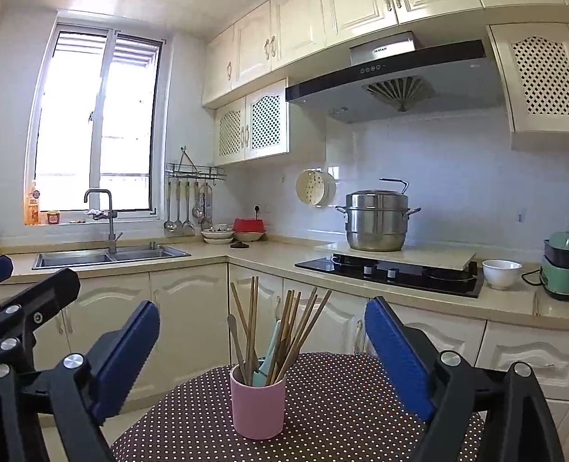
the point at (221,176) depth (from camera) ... 6.5 ft
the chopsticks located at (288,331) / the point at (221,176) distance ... 5.6 ft
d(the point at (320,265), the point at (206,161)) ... 3.8 ft
